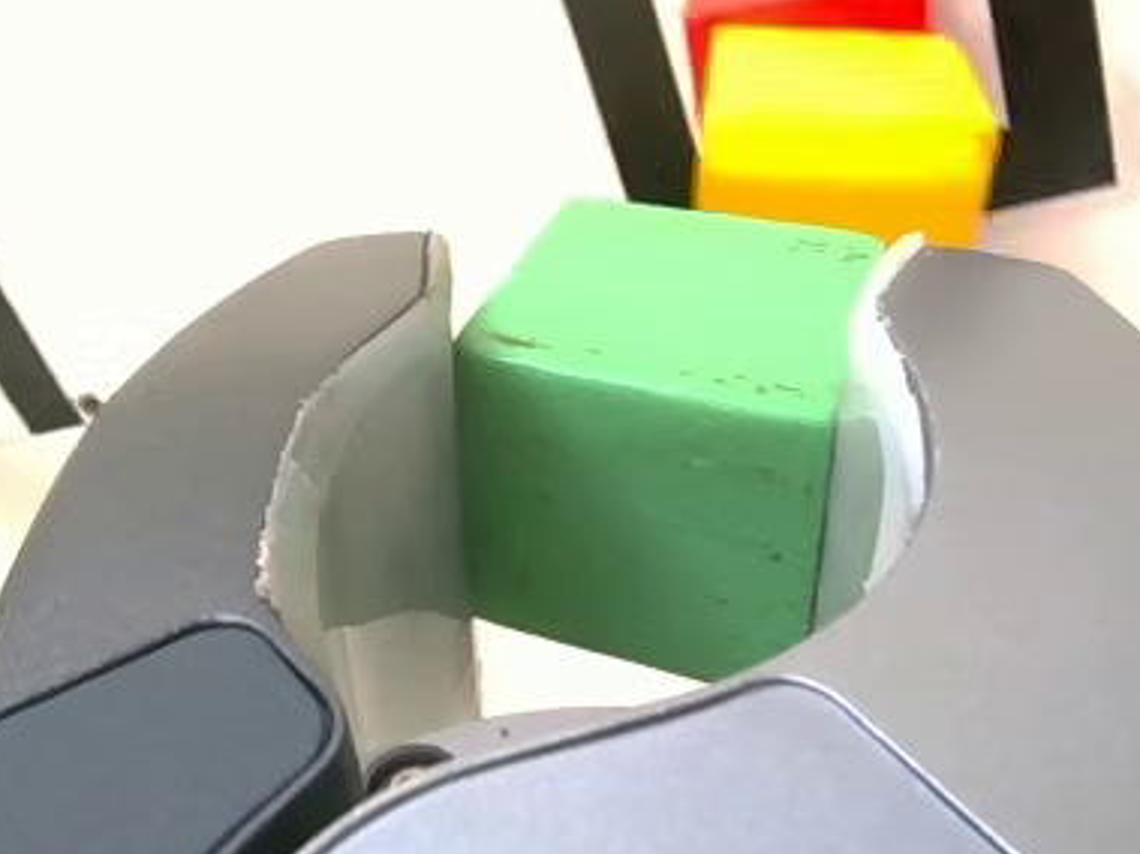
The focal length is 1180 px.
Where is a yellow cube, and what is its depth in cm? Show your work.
Location: (867, 130)
Edges: (701, 118), (998, 144)
Span in pixels = √((998 - 701)² + (144 - 118)²) = 298 px
True span ≈ 4.0 cm
Distance = focal length · true span / span in pixels = 1180 · 4.0 / 298 = 15.8 cm
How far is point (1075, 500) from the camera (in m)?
0.07
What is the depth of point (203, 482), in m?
0.08
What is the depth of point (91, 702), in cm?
7.0
